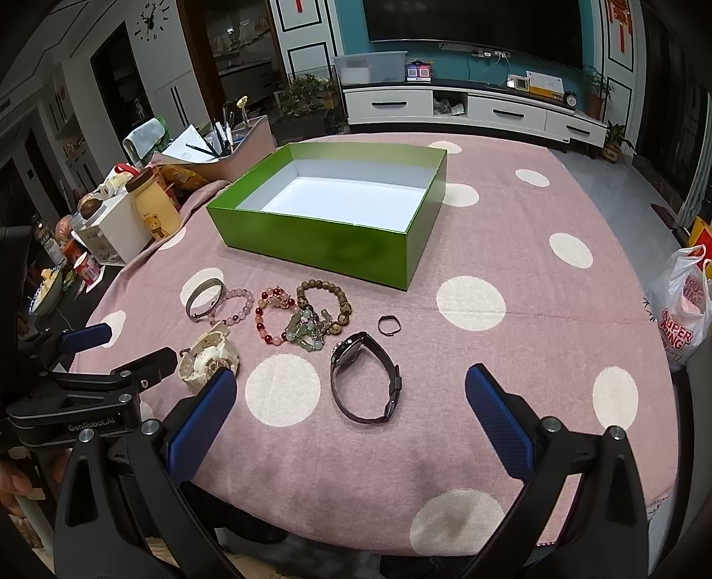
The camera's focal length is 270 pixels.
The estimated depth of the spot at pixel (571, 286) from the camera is 9.6 inches.
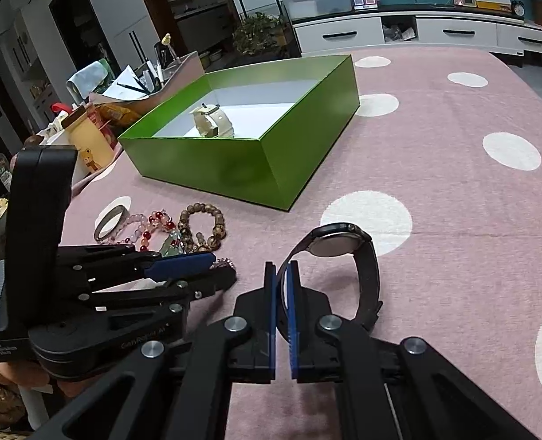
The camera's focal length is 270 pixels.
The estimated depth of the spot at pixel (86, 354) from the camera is 3.4 inches.
